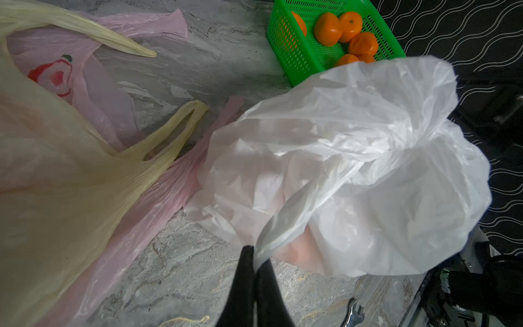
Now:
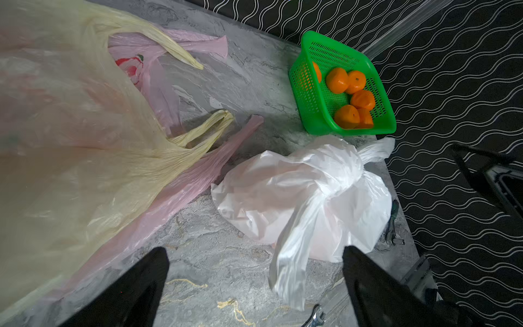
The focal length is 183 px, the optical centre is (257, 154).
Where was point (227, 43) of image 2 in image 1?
[183, 17]
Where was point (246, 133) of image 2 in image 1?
[226, 120]
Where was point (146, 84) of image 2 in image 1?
[80, 90]
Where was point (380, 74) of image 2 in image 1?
[378, 9]
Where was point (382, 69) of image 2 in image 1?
[380, 2]
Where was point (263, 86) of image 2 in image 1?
[238, 57]
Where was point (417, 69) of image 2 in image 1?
out of view
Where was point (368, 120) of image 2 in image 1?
hidden
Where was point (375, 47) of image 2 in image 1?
out of view
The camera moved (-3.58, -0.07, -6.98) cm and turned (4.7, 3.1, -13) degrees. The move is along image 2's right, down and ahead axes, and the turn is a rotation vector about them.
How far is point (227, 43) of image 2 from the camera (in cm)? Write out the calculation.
Same point in image 1: (183, 17)
Lens distortion: small, but non-square pixels can throw off triangulation
Estimated depth: about 43.2 cm
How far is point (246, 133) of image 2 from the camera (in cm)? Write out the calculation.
Same point in image 1: (226, 120)
Lens distortion: small
Without the rotation = (226, 120) rotated by (-4.7, -3.1, 13) degrees = (223, 128)
Parallax in x = 223 - 246 = -23 px
Pixels from centre = 223 - 257 = -34 px
Depth = (focal length * move right - pixels from centre * move ahead) / parallax = (183 * (-3.58) - (-34) * (-6.98)) / (-23) = (-655.14 - 237.32) / (-23) = -892.46 / (-23) = 38.8 cm
